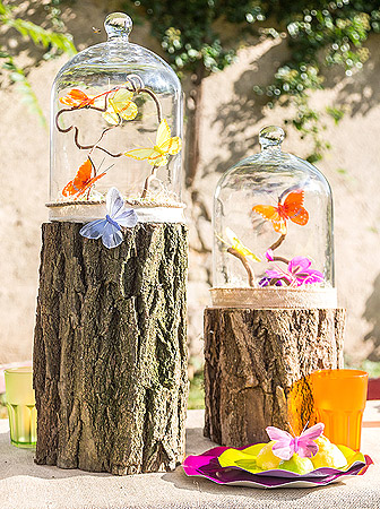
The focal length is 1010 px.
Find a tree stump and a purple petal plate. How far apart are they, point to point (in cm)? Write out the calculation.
Tree stump: at (111, 351), depth ≈ 135.7 cm
Purple petal plate: at (266, 477), depth ≈ 126.7 cm
Difference in the image plane ≈ 25.2 cm
Depth difference = 135.7 - 126.7 = 9.0 cm
Straight-line distance = √(difference in the image plane² + depth difference²) = √(25.2² + 9.0²) = 26.8 cm
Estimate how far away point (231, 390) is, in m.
1.50
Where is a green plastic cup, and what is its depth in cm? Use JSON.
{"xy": [22, 406], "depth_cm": 147.0}
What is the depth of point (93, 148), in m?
1.46
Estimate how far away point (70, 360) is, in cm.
136.9
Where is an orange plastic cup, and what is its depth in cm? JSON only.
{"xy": [340, 404], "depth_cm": 137.4}
